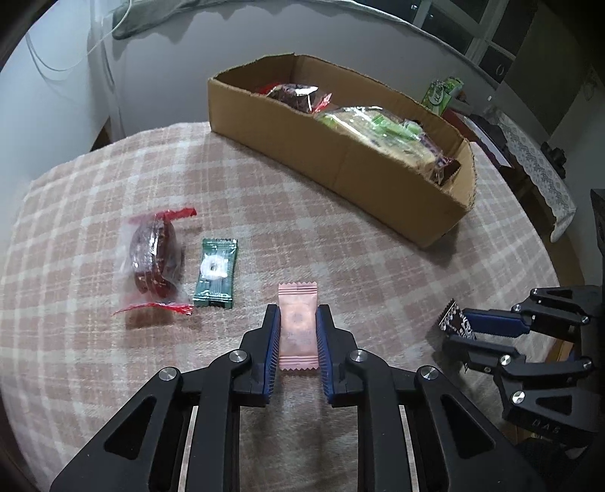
Prompt: distance from camera to the pink candy at [297, 326], in inches? Answer in a sentence.
Response: The depth is 5 inches.

Prompt: distance from camera to the dark red snack at [153, 257], in inches? Answer in a sentence.
Response: The depth is 4 inches.

Prompt: distance from camera to the green mint at [215, 273], in inches? Answer in a sentence.
Response: The depth is 6 inches.

Prompt: distance from camera to the long cardboard box at [340, 163], in inches? Answer in a sentence.
Response: The depth is 7 inches.

Prompt: distance from camera to the black candy at [451, 321], in inches? Answer in a sentence.
Response: The depth is 5 inches.

Prompt: distance from camera to the surface at [230, 241], in inches? Answer in a sentence.
Response: The depth is 6 inches.

Prompt: What's the camera depth reading for the green carton at [441, 94], in inches? Answer in a sentence.
Response: I'd estimate 24 inches.

Prompt: Estimate how far from the lens the dark packet at [294, 92] is. Give it in inches. Tell me briefly.
Response: Close to 9 inches.

